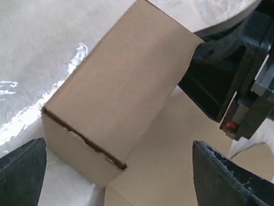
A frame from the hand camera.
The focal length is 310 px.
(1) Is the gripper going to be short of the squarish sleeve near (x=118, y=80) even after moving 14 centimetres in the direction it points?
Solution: No.
